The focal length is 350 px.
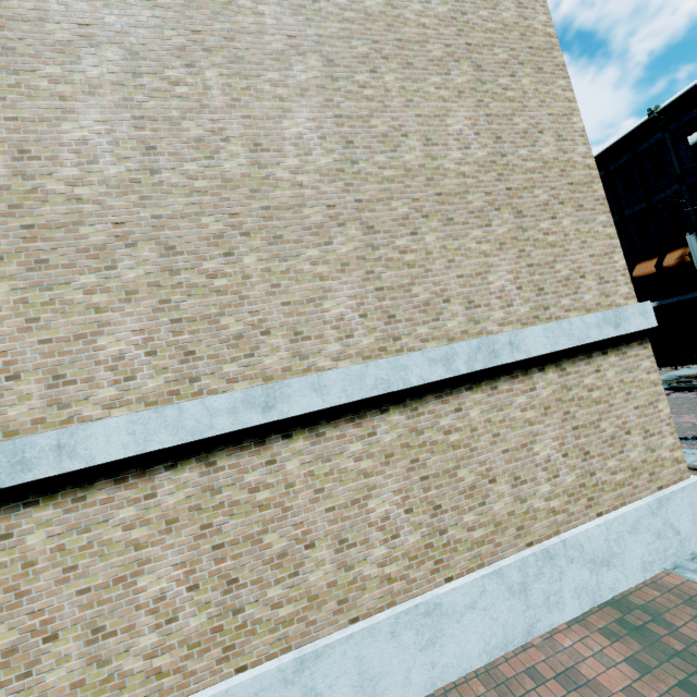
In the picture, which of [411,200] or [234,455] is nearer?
[234,455]

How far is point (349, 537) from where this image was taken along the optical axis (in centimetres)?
377

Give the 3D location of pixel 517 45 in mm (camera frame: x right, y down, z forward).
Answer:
(2648, -4743, 5449)

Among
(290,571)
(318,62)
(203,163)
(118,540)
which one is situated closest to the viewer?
(118,540)

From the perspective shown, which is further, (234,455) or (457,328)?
(457,328)

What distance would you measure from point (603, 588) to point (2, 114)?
8.59 meters

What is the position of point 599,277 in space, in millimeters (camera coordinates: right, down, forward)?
(3748, -1065, 5203)

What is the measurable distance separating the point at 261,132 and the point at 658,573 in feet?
24.8

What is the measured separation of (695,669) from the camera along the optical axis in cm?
330

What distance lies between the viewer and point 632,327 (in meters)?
5.09

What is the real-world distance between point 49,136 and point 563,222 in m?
6.47

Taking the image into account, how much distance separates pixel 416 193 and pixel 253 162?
2083mm

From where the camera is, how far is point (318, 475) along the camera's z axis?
12.4 feet

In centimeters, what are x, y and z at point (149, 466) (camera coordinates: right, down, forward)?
(-193, 115, 339)

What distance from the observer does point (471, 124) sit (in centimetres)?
499

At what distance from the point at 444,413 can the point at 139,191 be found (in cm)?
424

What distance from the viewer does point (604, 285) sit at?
5.21m

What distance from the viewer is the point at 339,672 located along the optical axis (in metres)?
3.46

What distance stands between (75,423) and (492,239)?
5.30 meters

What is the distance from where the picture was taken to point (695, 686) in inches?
124

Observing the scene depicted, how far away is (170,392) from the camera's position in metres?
3.53

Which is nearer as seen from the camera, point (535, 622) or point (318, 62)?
point (535, 622)

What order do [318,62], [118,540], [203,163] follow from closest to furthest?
[118,540], [203,163], [318,62]
